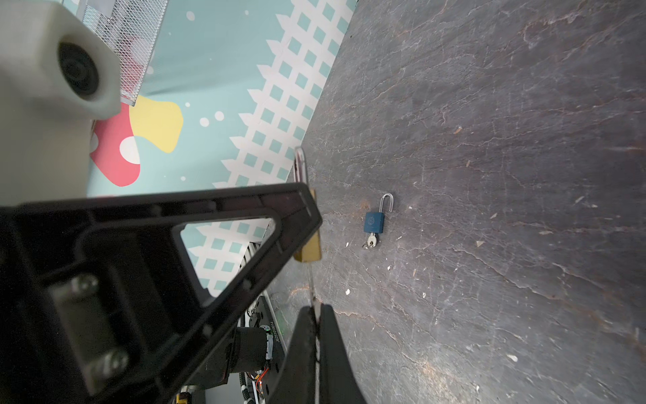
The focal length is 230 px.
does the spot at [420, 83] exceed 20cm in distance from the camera Yep
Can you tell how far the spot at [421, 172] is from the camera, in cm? 26.2cm
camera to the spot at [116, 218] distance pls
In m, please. 0.066m
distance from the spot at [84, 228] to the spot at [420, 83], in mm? 344mm
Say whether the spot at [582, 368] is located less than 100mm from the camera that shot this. Nope
